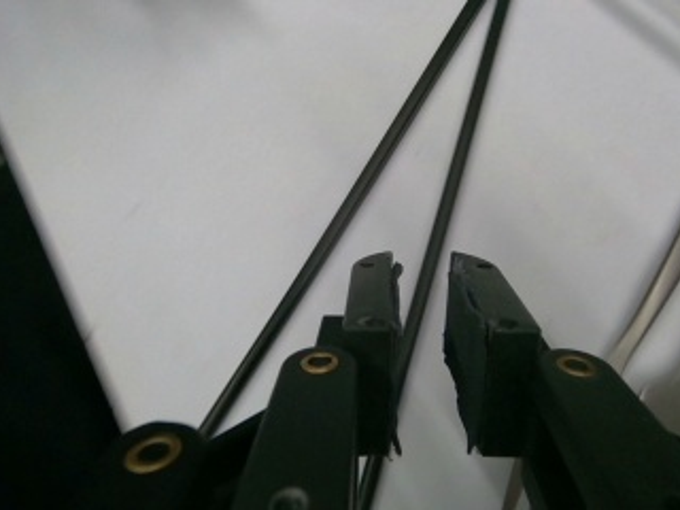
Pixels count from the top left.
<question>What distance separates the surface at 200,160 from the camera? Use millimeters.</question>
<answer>180 mm.</answer>
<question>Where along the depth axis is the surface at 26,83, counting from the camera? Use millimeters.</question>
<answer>206 mm.</answer>
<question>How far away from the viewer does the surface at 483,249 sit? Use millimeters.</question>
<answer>152 mm.</answer>
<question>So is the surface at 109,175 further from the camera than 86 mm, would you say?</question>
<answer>Yes.</answer>
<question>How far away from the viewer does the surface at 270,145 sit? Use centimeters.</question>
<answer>17.9 cm.</answer>
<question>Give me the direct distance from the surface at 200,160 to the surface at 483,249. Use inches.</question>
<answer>4.3 in.</answer>
